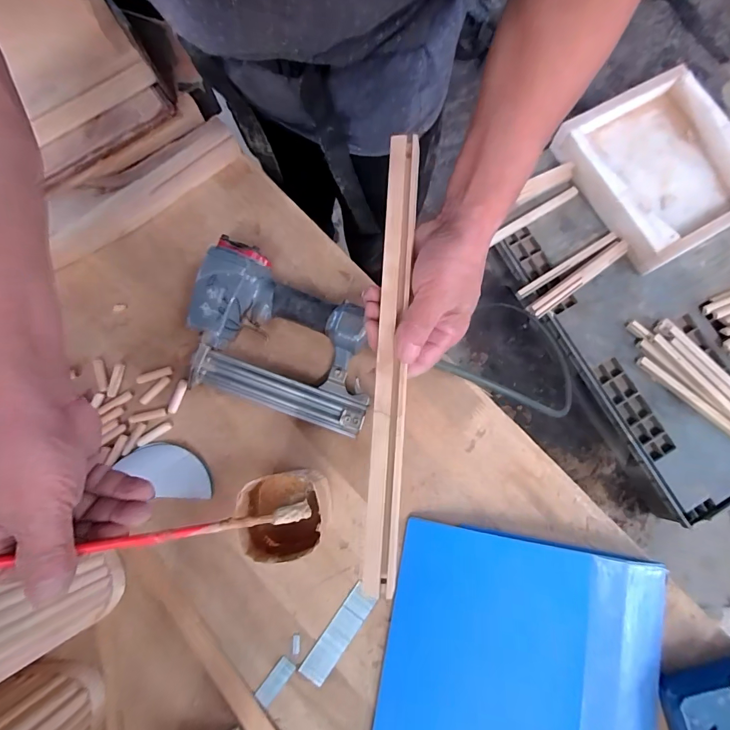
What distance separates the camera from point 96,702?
0.41 m

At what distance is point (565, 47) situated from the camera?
11.03 inches

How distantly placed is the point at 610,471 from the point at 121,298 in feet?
4.29

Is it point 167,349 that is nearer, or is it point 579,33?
point 579,33

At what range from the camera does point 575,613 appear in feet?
1.28

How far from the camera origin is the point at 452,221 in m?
0.31

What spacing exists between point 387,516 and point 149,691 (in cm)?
33.4

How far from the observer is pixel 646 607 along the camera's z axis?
1.312 ft

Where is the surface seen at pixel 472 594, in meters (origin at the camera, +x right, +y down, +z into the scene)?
(0.118, 0.249, 0.420)

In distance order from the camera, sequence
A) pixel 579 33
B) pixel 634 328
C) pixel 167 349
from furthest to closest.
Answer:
pixel 634 328, pixel 167 349, pixel 579 33

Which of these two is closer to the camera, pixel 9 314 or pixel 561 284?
pixel 9 314

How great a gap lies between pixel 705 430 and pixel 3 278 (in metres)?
1.44

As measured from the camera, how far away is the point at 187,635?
1.408ft

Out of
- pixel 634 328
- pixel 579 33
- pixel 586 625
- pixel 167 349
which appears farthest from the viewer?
pixel 634 328

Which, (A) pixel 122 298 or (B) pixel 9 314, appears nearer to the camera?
(B) pixel 9 314

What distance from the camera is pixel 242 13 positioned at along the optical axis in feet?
0.91

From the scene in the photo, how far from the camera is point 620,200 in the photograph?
107.0 centimetres

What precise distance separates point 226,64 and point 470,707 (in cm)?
69.3

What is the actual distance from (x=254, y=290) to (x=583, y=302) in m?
1.05

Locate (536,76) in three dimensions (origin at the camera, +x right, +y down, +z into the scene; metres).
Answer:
(0.128, -0.212, 0.287)

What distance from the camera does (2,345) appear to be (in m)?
0.25

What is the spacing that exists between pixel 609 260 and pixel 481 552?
102.9 centimetres

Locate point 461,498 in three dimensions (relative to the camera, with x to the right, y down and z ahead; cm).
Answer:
(11.3, 15.3, 44.7)
